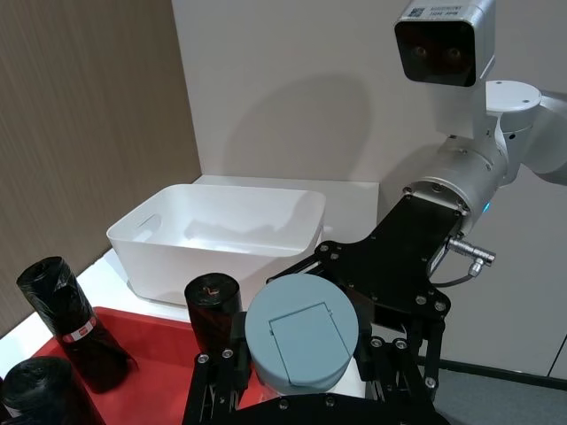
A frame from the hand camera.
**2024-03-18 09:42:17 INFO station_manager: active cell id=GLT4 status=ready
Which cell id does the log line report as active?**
The active cell id is GLT4.

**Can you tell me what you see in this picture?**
A black gripper and a round grey-blue object are in front of a white bin and a red tray with shiny black rolls, with part of a white robot arm on the right.

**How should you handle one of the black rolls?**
Grip it gently around its middle so the thin, shiny wrapping doesn't tear or unroll.

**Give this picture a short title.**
Robot workspace with bins and rolls

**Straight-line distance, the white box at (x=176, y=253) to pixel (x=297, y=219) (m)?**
Close to 0.232m.

